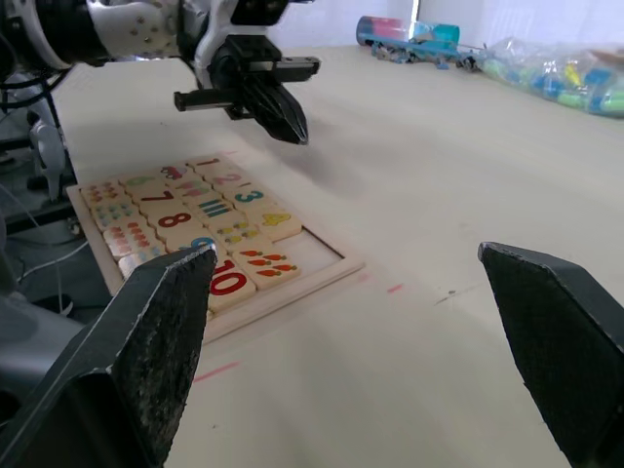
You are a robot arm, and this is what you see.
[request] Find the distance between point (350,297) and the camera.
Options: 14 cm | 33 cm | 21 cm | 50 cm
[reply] 21 cm
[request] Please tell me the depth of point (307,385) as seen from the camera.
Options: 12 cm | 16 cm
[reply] 16 cm
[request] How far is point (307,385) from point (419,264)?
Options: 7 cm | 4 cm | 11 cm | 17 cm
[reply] 11 cm
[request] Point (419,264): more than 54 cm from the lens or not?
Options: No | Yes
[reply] No
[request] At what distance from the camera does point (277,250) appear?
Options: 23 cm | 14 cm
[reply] 23 cm
